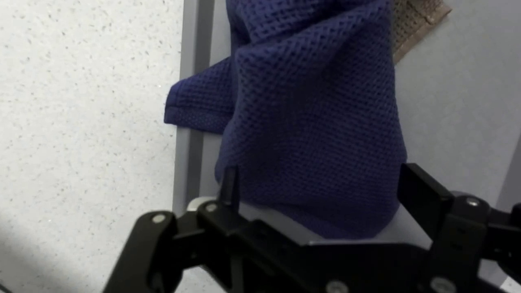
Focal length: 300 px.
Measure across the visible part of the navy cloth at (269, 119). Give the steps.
Actual size: about 17.4 cm
Opposite edges: (165, 119), (398, 119)
Apparent size = 398 - 165 = 233 px
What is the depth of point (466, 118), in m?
0.247
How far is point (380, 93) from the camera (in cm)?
18.7
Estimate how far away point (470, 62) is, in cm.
23.7
